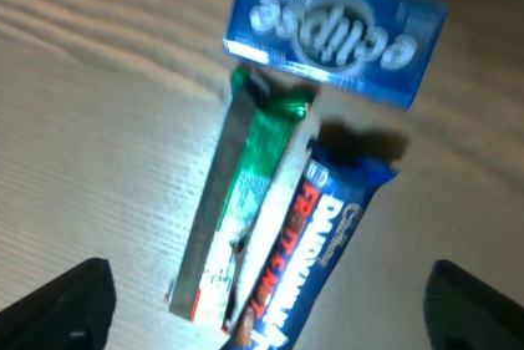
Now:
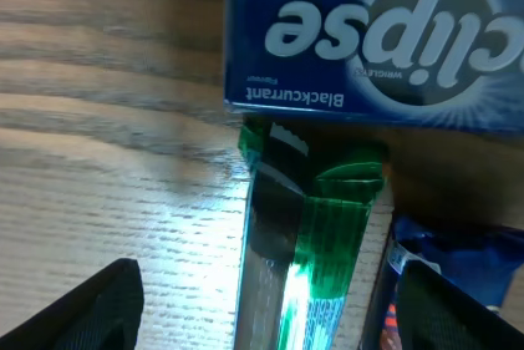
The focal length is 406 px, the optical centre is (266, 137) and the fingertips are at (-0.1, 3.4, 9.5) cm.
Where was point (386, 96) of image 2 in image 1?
[309, 62]
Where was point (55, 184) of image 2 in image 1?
[118, 83]
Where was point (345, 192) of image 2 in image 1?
[282, 115]
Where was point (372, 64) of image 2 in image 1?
[303, 44]
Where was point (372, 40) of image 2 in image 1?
[305, 29]
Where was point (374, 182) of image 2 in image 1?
[299, 114]
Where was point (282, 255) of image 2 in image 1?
[238, 144]
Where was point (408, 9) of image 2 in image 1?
[326, 15]
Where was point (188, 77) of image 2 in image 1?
[209, 32]
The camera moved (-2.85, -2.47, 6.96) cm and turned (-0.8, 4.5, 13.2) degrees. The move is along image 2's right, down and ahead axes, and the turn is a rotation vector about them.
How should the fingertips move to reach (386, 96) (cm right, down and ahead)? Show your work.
Same point in image 1: (309, 62)
Lens distortion: small
Corrected for the turn = (309, 62) rotated by (0.8, -4.5, -13.2) degrees = (258, 52)
Parallax in x = 258 - 386 = -128 px
Pixels from centre = 258 - 266 = -8 px
Depth = (focal length * move right - pixels from centre * move ahead) / parallax = (406 * (-2.85) - (-8) * 6.96) / (-128) = (-1157.1 - (-55.68)) / (-128) = -1101.42 / (-128) = 8.6 cm
Right of the camera = (x - centre x) * depth / focal length = (386 - 266) * 8.6 / 406 = 2.5 cm
Down from the camera = (y - centre y) * depth / focal length = (96 - 137) * 8.6 / 406 = -0.9 cm
Offset = (right, down, depth) - fingertips = (2.5, -0.9, 8.6) - (-0.1, 3.4, 9.5) = (2.6, -4.3, -0.9) cm
Between the fingers? no
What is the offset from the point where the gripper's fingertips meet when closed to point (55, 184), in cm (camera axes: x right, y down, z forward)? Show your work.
Same point in image 1: (118, 83)
Lens distortion: small
Corrected for the turn = (118, 83) rotated by (0.8, -4.5, -13.2) degrees = (71, 116)
Parallax in y = 116 - 184 = -68 px
Pixels from centre = 116 - 137 = -21 px
Depth = (focal length * move down - pixels from centre * move ahead) / parallax = (406 * (-2.47) - (-21) * 6.96) / (-68) = (-1002.82 - (-146.16)) / (-68) = -856.66 / (-68) = 12.6 cm
Right of the camera = (x - centre x) * depth / focal length = (55 - 266) * 12.6 / 406 = -6.5 cm
Down from the camera = (y - centre y) * depth / focal length = (184 - 137) * 12.6 / 406 = 1.5 cm
Offset = (right, down, depth) - fingertips = (-6.5, 1.5, 12.6) - (-0.1, 3.4, 9.5) = (-6.4, -1.9, 3.1) cm
Between the fingers? no
